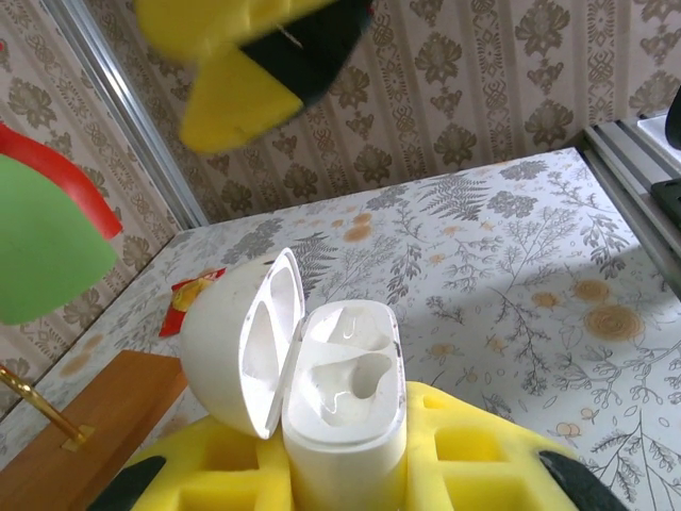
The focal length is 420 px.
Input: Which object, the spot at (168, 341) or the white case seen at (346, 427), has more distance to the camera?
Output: the spot at (168, 341)
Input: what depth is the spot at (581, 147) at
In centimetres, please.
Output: roughly 62.8 cm
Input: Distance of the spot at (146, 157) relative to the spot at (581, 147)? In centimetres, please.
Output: roughly 74.5 cm
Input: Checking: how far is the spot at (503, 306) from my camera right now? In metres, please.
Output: roughly 0.381 m
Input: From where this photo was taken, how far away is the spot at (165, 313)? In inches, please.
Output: roughly 22.5 in
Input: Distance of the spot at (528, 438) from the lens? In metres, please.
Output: roughly 0.064 m
